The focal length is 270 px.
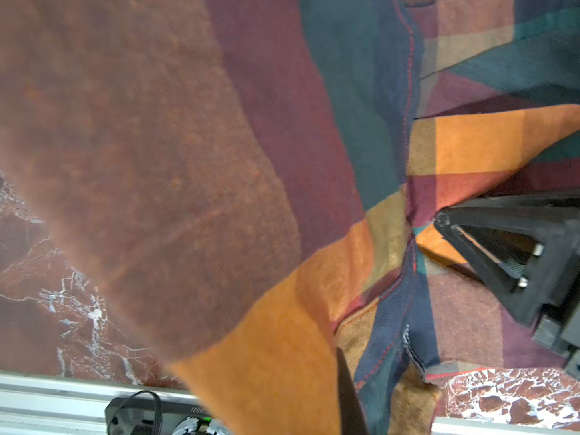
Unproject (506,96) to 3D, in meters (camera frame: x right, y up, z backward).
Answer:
(0.143, 0.075, -0.160)

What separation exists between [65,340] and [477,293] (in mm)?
369

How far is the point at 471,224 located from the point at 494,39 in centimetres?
11.1

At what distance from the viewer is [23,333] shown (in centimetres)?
29.2

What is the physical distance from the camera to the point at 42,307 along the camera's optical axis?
11.00 inches

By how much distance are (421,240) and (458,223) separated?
2.6 centimetres

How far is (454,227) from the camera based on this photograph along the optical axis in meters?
0.17

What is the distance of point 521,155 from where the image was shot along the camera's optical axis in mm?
164

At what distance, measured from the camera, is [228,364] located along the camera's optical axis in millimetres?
51

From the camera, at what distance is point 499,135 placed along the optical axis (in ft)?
0.54

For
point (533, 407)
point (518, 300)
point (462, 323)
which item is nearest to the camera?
point (518, 300)

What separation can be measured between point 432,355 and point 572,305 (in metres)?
0.11

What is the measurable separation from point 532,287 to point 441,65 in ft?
0.45

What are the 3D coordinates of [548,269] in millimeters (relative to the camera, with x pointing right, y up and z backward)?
(134, -25, -124)

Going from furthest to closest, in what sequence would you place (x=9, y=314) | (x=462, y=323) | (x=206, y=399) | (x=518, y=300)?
(x=9, y=314) > (x=462, y=323) > (x=518, y=300) > (x=206, y=399)

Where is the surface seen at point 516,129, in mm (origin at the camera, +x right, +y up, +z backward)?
(152, 55, -161)

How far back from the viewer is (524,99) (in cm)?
15.7

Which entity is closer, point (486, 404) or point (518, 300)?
point (518, 300)

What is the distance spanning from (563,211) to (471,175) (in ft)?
0.18

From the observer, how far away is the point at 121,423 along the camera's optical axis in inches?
11.62

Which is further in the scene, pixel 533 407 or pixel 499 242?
pixel 533 407

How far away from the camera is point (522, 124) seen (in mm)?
160

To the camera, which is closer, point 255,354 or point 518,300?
point 255,354
